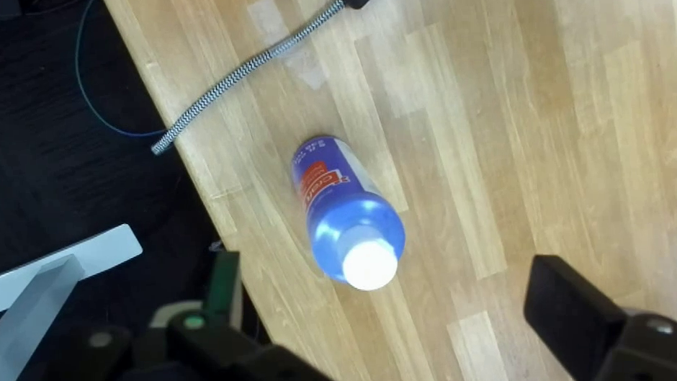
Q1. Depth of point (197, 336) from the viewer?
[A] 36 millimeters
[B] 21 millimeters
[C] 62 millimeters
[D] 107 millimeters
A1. D

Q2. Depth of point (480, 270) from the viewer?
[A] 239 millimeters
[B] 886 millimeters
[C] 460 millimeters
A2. C

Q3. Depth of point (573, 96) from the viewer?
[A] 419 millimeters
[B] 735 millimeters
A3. A

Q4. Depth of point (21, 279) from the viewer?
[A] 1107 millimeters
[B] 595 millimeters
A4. A

